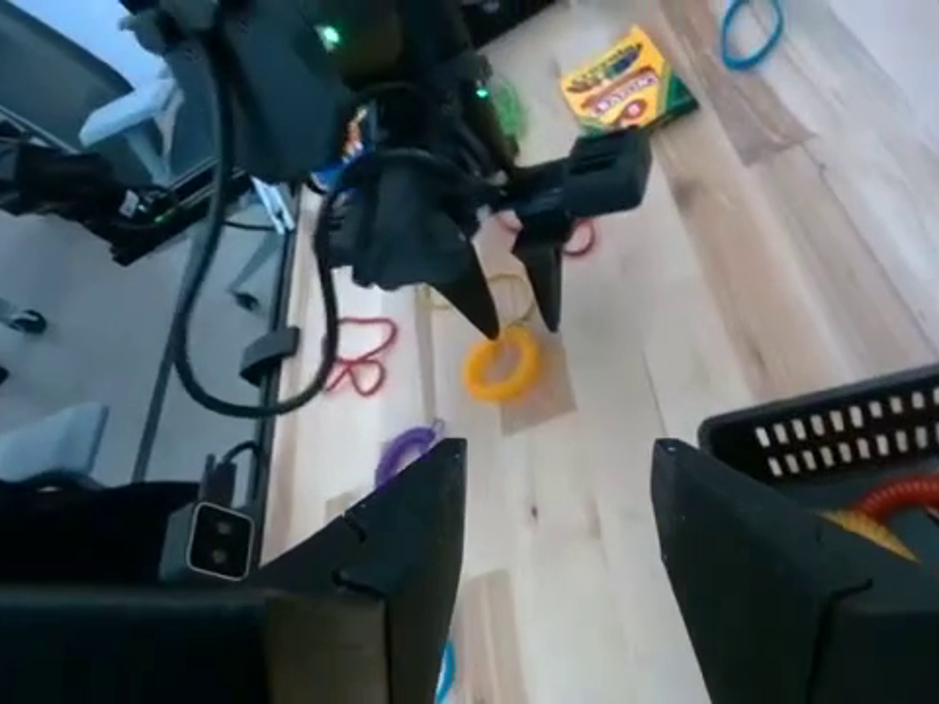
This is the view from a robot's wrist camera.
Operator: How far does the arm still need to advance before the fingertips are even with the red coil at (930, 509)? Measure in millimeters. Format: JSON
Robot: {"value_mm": 109}
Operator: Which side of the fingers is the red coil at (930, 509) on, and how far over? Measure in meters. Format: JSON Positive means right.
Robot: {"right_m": 0.153}
